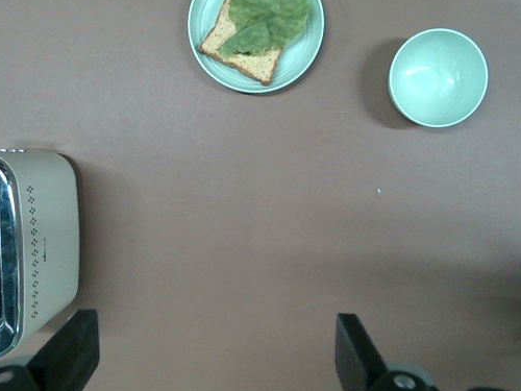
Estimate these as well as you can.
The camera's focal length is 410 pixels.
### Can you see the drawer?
No.

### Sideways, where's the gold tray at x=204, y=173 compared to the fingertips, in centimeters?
I can't tell, because I don't see any gold tray.

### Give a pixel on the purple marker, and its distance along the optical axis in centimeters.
The camera can't see the purple marker from here.

